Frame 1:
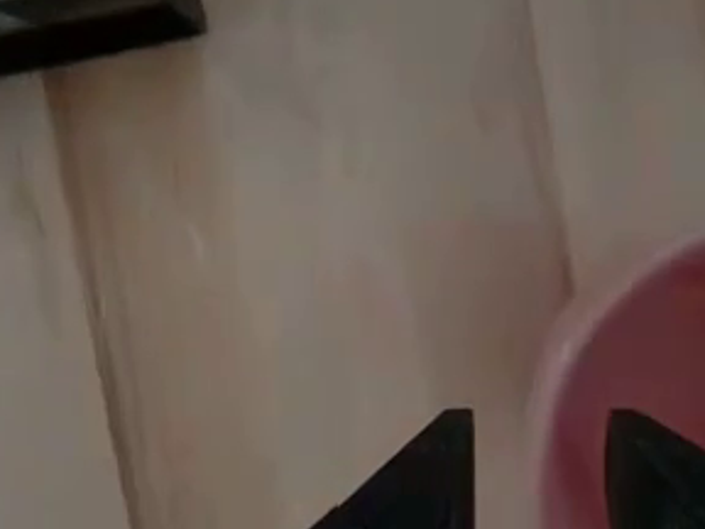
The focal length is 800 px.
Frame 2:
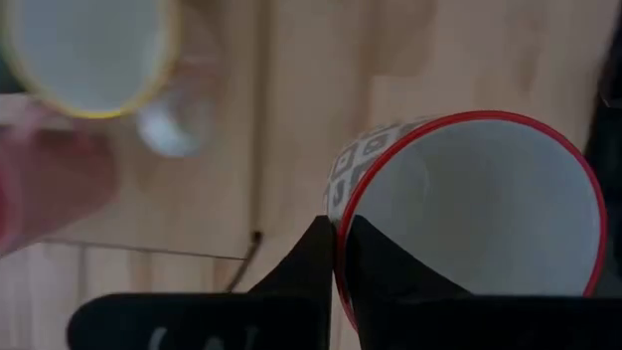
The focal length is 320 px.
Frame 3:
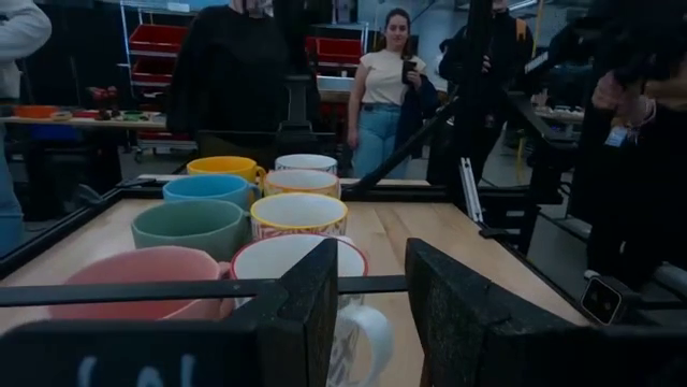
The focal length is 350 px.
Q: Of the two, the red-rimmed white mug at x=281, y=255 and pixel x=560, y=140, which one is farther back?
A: Pixel x=560, y=140.
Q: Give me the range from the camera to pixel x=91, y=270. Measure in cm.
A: 21.5 centimetres.
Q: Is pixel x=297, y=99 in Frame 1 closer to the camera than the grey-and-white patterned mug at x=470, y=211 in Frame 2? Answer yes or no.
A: No.
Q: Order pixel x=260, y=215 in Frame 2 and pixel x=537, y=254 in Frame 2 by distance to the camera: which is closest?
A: Pixel x=537, y=254 in Frame 2.
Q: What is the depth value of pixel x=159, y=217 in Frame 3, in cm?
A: 31.5 centimetres.
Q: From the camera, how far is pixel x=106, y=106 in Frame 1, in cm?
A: 24.0 centimetres.
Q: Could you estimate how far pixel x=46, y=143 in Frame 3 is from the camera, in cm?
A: 278.8 centimetres.
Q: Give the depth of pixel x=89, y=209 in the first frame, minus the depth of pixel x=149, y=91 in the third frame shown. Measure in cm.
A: -321.2 centimetres.
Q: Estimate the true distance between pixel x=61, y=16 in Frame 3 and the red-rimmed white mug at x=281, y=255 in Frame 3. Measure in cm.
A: 431.2 centimetres.
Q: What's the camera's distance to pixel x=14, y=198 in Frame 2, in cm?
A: 18.3 centimetres.
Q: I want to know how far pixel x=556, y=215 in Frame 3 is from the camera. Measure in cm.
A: 321.3 centimetres.
